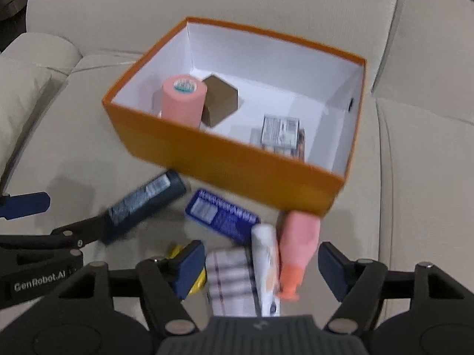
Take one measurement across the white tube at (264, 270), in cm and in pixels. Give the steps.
True span ≈ 2.6 cm
Endpoints: (254, 270), (278, 270)
Apparent span = 278 - 254 = 24 px
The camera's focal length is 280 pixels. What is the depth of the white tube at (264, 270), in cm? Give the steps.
Distance = focal length × true span / apparent span = 280 × 2.6 / 24 = 30.3 cm
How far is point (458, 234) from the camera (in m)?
0.36
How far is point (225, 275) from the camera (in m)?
0.30
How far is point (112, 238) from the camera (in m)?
0.31
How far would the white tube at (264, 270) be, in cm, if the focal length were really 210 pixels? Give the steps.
Distance = focal length × true span / apparent span = 210 × 2.6 / 24 = 22.8 cm
